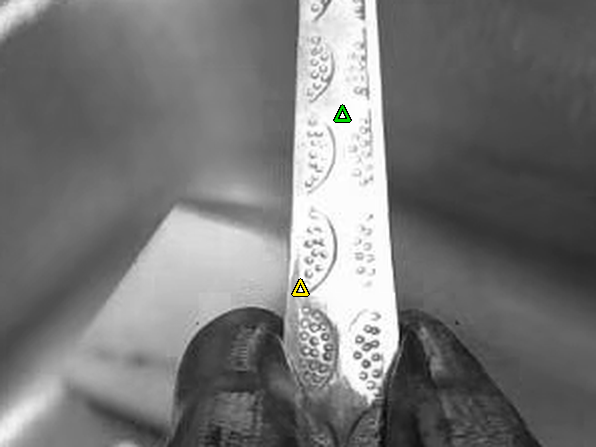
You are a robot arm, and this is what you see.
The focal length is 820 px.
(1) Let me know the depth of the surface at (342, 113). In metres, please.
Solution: 0.114
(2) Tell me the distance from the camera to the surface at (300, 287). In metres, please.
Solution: 0.097
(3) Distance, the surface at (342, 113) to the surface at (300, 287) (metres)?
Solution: 0.029
